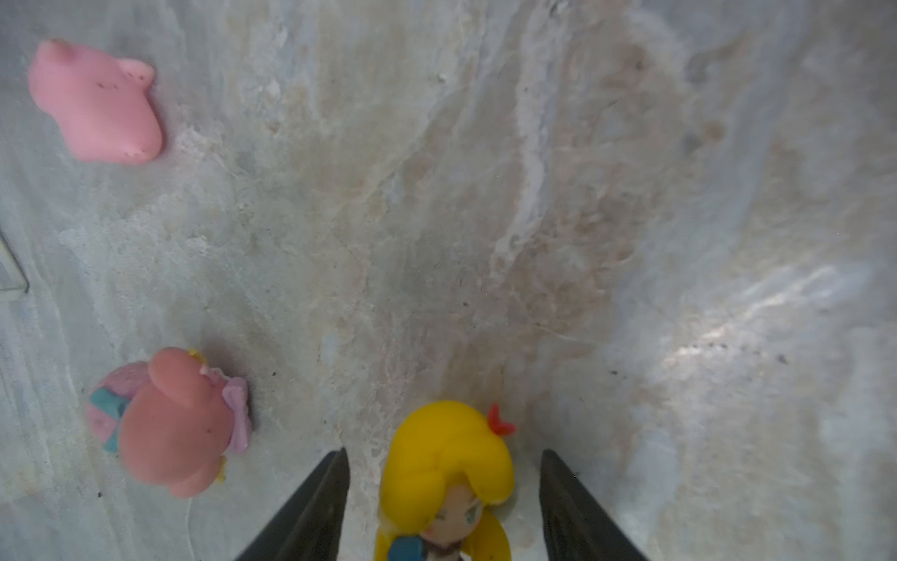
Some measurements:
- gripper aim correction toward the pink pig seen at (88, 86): 13.3 centimeters left; 9.7 centimeters up.
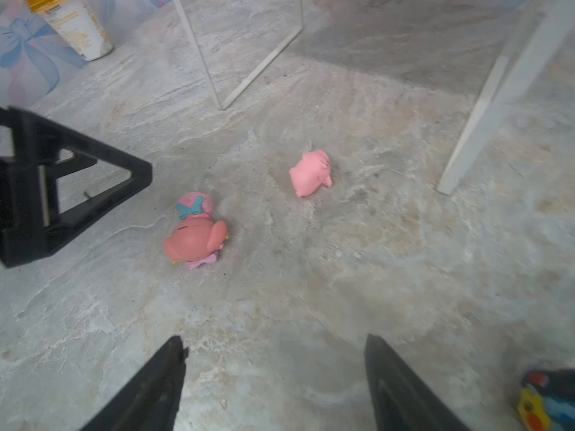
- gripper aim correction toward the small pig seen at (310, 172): 2.8 centimeters right; 0.8 centimeters up.
